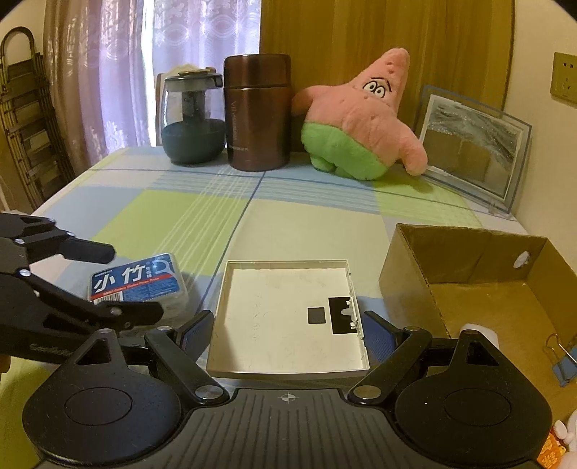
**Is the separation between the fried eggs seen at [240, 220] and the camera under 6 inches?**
I can't spot any fried eggs.

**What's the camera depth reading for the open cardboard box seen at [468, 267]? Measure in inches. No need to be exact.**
8 inches or so.

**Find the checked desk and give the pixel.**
[307, 224]

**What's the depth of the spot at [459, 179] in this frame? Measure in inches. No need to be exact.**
It's about 15 inches away.

